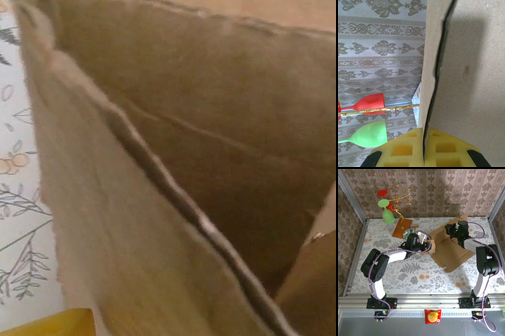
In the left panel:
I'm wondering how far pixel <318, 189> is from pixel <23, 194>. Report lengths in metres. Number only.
0.173

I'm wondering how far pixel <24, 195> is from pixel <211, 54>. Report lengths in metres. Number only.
0.171

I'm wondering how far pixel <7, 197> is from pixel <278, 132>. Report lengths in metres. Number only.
0.173

